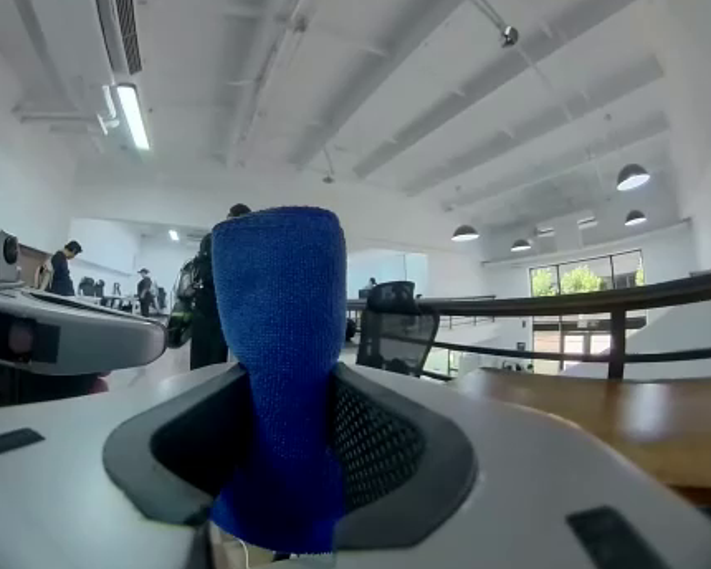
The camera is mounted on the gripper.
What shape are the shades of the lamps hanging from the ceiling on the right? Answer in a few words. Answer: Dome-shaped
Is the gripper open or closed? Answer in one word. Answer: Closed
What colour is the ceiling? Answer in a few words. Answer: White
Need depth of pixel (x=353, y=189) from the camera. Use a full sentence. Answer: The range from the camera to pixel (x=353, y=189) is 5.07 meters.
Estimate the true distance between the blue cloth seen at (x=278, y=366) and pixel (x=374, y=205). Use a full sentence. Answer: From the blue cloth seen at (x=278, y=366) to pixel (x=374, y=205) it is 5.57 meters.
